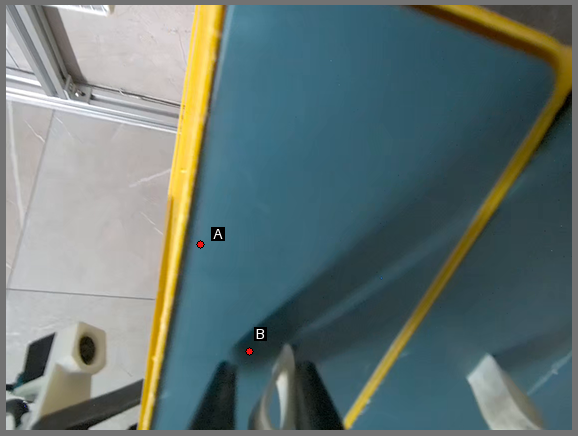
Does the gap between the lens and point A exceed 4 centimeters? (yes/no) Yes
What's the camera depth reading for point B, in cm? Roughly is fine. 10
